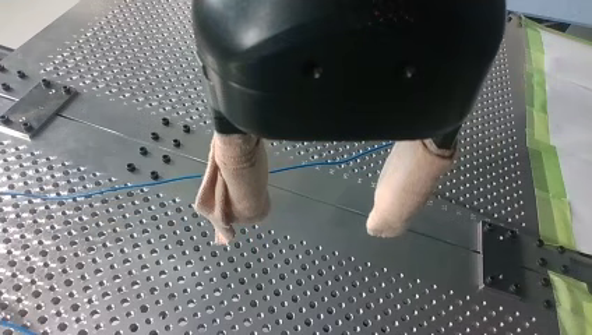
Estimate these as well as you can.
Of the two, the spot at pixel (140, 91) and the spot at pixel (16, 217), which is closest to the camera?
the spot at pixel (16, 217)
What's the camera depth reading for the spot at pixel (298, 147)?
~59.8cm
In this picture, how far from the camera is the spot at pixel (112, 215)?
~47.8cm
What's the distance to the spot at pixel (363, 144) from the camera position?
~62.5cm
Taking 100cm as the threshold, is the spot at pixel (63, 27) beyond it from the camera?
no
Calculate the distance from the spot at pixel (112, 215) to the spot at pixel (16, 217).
~9.7cm
